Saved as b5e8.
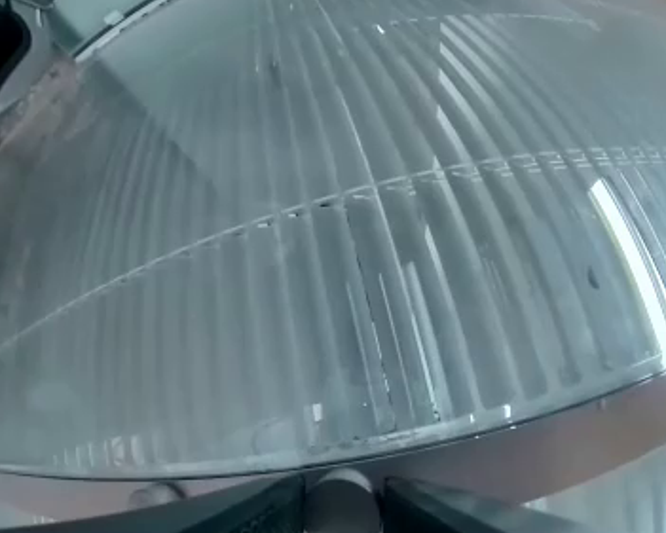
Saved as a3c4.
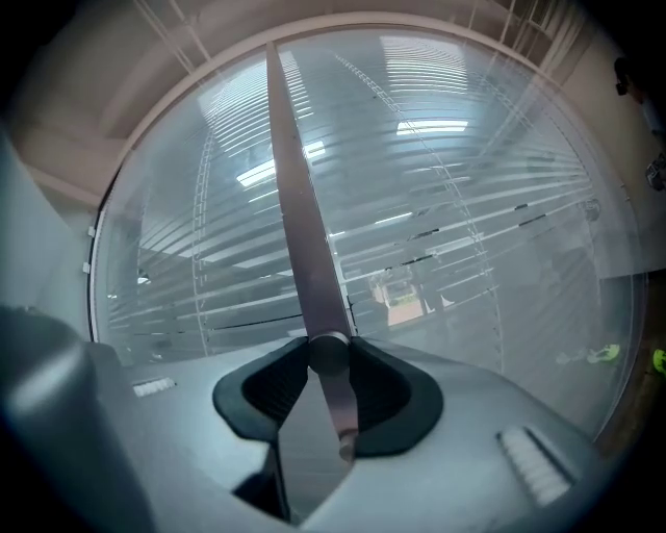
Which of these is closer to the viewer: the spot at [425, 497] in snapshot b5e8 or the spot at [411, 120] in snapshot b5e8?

The spot at [425, 497] in snapshot b5e8 is closest.

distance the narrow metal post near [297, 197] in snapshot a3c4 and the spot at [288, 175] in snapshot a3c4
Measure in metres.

It's about 0.024 metres.

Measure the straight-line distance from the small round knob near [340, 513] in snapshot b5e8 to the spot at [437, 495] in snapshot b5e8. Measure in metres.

The distance is about 0.043 metres.

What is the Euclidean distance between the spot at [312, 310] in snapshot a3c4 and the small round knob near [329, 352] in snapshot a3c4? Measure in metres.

Just about 0.030 metres.

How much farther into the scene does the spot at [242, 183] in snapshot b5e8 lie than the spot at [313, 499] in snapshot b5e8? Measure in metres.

The spot at [242, 183] in snapshot b5e8 sits 0.140 metres further back.

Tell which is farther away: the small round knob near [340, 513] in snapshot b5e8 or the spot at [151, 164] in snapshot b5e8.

The spot at [151, 164] in snapshot b5e8 lies farther out.

